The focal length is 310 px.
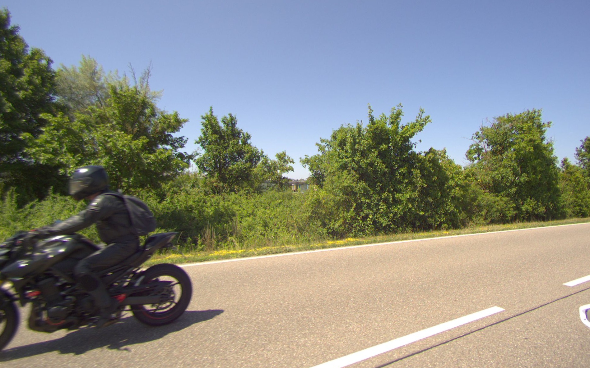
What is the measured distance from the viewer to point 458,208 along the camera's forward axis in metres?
14.2

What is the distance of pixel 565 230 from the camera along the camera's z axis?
11255mm

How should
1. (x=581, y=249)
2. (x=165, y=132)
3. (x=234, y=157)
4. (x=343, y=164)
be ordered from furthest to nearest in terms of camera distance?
(x=234, y=157) → (x=343, y=164) → (x=165, y=132) → (x=581, y=249)

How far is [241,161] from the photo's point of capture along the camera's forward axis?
16.1m

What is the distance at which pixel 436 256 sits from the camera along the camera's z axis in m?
6.55

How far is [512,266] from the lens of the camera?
5.85 metres

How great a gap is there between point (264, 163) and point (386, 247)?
18.4 meters

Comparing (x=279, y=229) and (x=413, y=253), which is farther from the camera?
(x=279, y=229)

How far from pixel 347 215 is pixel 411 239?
2936mm

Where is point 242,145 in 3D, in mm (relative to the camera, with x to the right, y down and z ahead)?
(-2808, -1973, 16507)

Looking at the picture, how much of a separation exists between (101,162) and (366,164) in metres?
8.85

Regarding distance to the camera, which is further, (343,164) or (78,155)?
(343,164)

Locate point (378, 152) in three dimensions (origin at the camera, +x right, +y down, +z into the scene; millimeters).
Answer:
(3439, -1273, 12618)

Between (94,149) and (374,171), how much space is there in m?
9.56

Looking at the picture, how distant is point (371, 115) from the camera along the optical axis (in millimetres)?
11951

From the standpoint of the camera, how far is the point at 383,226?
11.7m

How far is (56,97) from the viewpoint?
1490 cm

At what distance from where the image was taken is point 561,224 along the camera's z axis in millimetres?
13248

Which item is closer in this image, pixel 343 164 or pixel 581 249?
pixel 581 249

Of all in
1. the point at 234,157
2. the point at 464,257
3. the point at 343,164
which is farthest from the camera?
the point at 234,157

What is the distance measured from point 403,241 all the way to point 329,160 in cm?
703

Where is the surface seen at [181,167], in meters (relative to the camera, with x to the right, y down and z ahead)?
(-3.75, -0.53, 10.17)

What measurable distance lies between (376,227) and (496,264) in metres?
5.66
